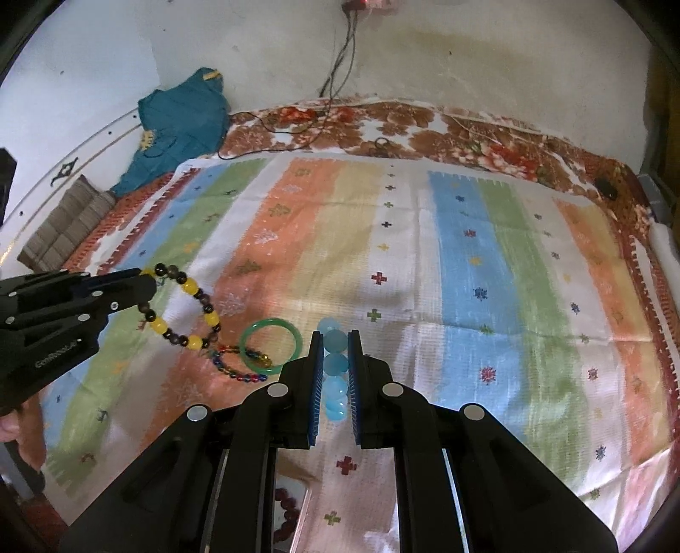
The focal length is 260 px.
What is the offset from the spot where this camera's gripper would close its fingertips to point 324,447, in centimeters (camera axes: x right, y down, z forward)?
(-1.5, 12.8, 8.7)

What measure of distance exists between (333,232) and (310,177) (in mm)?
186

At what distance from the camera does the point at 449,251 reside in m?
0.369

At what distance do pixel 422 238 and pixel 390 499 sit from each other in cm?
35.2

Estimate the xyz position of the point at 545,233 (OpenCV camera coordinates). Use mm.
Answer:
(406, -88, 393)

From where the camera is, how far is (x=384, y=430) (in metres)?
0.066

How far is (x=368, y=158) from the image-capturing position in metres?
0.580

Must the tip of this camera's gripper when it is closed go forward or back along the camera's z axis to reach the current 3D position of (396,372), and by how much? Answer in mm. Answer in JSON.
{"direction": "forward", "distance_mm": 131}

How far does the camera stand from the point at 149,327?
308 mm

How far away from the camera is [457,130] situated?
0.616m

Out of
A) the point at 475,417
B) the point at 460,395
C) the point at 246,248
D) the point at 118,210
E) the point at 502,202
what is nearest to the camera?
the point at 475,417

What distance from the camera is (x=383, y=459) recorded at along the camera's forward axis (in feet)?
0.657

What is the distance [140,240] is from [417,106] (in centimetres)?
86.0

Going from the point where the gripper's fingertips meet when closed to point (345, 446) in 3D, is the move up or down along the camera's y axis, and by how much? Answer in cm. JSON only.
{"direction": "down", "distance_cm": 12.5}

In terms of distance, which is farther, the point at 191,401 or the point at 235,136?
the point at 235,136

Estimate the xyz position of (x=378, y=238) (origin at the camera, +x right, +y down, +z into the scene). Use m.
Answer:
(0.060, -0.062, 0.393)

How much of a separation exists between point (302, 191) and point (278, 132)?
1.222ft

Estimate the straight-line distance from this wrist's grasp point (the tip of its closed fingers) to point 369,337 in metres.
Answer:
0.167

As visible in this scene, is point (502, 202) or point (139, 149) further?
point (139, 149)

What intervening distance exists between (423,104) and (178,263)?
0.818 m

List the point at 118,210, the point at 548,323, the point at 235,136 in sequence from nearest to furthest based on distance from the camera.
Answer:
the point at 548,323, the point at 118,210, the point at 235,136

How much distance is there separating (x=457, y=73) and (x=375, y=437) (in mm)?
929

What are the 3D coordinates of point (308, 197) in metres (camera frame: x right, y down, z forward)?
(-0.058, -0.154, 0.477)

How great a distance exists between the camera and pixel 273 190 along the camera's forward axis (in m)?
0.501

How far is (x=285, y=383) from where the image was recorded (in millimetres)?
85

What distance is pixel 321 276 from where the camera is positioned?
0.352 metres

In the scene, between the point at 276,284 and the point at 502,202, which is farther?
the point at 502,202
